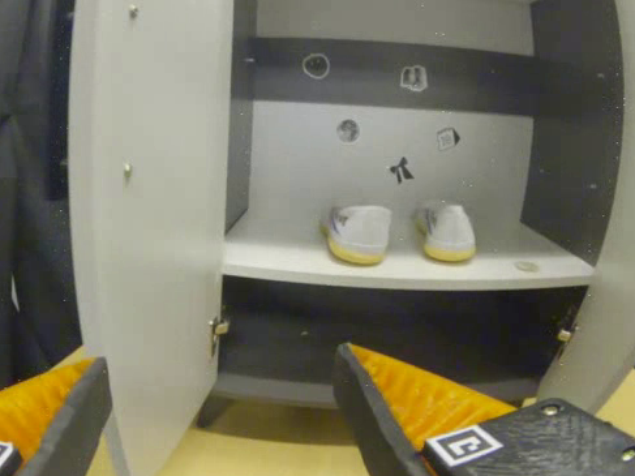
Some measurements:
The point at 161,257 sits 30.3 centimetres from the camera.
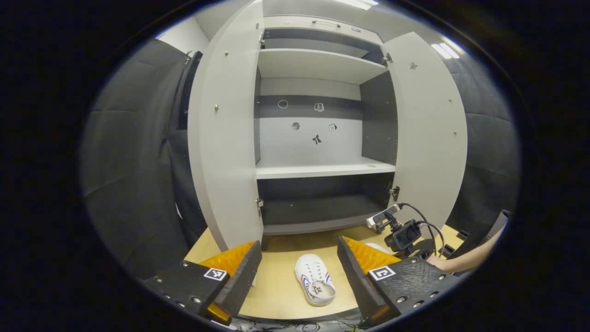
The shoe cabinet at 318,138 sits 62.6 centimetres from the camera.
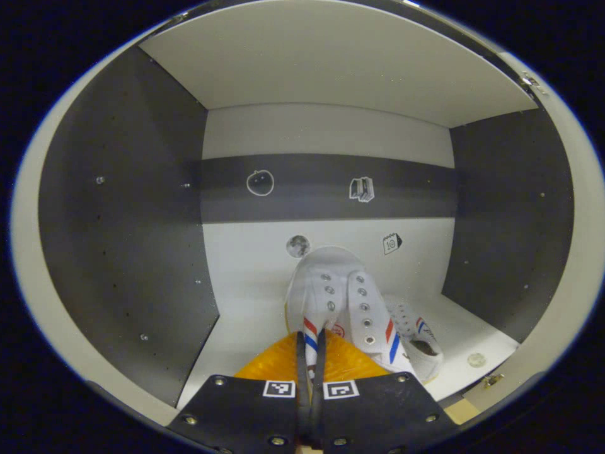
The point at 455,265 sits 40.0 centimetres from the camera.
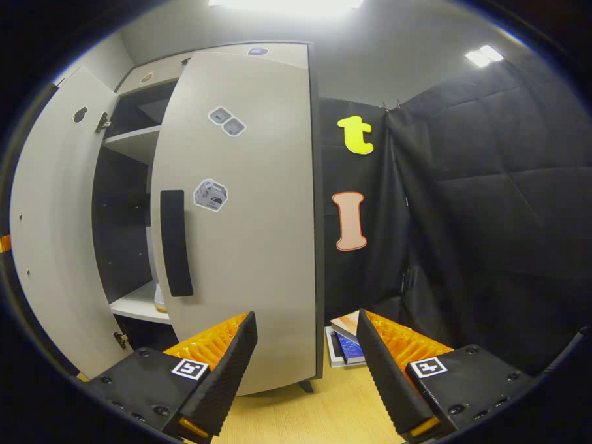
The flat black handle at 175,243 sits 23.4 centimetres from the camera.
